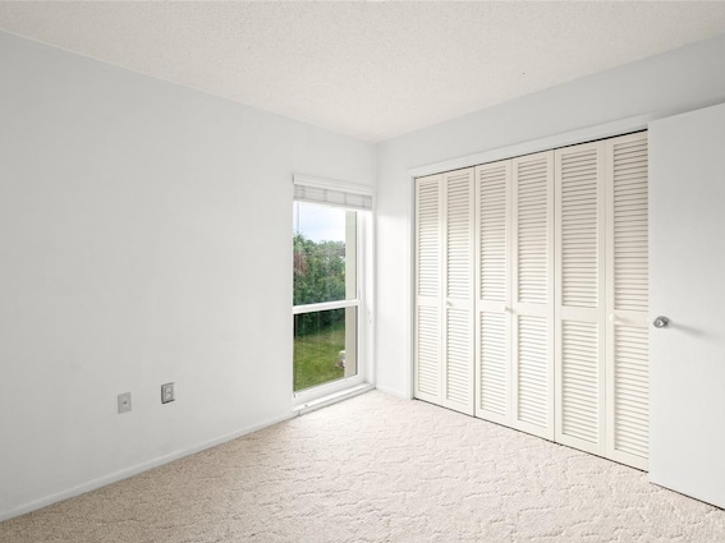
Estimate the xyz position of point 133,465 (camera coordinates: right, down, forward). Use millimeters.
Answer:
(-1377, 1173, 2484)

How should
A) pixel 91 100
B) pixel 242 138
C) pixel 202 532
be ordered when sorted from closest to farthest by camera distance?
pixel 202 532 < pixel 91 100 < pixel 242 138

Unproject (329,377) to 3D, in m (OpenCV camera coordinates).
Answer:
(-0.30, 0.98, 3.75)

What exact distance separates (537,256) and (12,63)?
126 inches

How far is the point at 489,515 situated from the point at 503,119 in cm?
257

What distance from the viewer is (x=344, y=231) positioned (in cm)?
386

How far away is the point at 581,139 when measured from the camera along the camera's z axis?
2.56 meters

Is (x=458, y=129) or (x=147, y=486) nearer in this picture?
(x=147, y=486)

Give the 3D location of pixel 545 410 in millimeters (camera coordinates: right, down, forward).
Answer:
(1276, 972, 2773)

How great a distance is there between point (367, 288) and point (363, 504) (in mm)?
2121

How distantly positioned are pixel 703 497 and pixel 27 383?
11.6 feet

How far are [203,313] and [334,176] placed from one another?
1592 millimetres

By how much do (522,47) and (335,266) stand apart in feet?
7.48

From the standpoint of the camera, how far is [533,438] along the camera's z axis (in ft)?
9.13

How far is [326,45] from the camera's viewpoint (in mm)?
2190

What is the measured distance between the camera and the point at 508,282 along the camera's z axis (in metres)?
2.95

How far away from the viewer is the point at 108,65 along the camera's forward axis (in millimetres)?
2386

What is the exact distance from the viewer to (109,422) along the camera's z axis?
2402mm

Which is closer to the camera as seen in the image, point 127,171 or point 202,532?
point 202,532

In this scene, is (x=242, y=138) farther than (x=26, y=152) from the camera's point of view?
Yes

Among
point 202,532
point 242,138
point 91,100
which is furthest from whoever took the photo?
point 242,138

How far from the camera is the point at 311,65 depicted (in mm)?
2416

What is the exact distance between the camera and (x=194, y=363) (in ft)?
9.05
